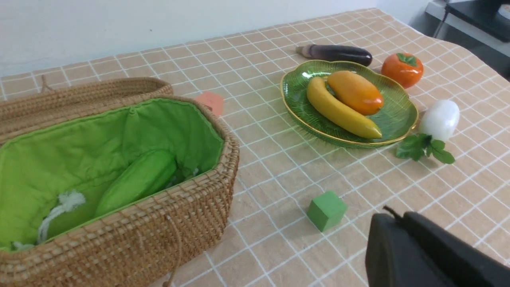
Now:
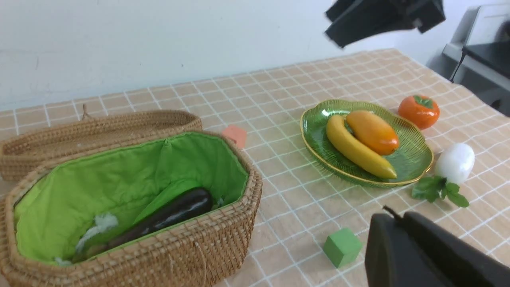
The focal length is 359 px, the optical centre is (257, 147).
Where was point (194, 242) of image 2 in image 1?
[166, 216]
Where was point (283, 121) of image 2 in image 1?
[262, 86]
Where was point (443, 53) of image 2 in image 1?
[426, 12]
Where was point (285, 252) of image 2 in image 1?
[267, 219]
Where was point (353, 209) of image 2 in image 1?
[337, 172]
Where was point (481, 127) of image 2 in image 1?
[464, 83]
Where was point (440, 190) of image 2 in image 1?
[424, 148]
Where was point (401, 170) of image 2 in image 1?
[386, 129]
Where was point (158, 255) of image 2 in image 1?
[125, 232]
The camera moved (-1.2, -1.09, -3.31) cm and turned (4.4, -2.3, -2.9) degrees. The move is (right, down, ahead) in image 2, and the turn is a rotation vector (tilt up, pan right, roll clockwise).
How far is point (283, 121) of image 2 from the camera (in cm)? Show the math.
In image 1: (262, 86)
Lens distortion: small
With the camera's turn undone = (262, 86) rotated by (-4.4, 2.3, 2.9) degrees = (279, 115)
Parallax in y = 115 - 121 = -6 px, too small to triangulate
Estimated depth: about 78.1 cm
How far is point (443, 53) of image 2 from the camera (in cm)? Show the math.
In image 1: (426, 12)
Lens distortion: small
With the camera's turn undone = (426, 12) rotated by (-4.4, 2.3, 2.9) degrees = (445, 49)
Parallax in y = 49 - 53 = -4 px, too small to triangulate
Estimated depth: about 138.8 cm
